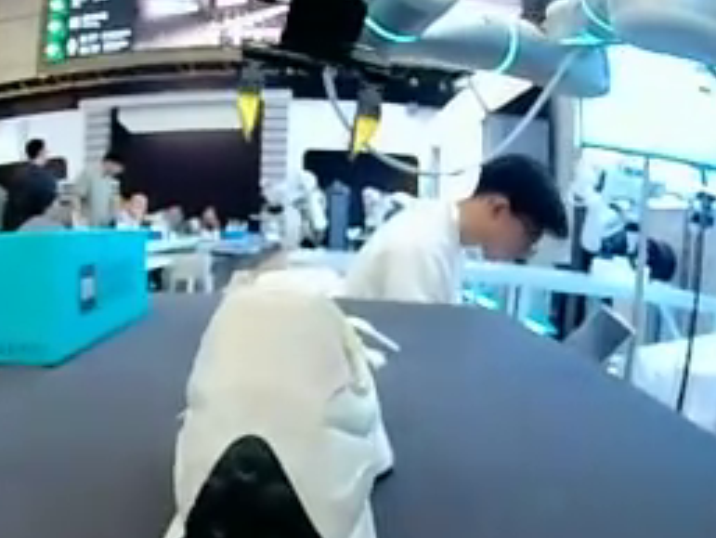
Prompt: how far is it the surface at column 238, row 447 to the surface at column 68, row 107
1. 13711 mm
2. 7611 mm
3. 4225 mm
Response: 2.

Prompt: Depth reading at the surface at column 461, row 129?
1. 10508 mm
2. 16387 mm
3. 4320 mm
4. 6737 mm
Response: 4.

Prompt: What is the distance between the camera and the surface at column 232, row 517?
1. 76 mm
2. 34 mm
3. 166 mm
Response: 3.

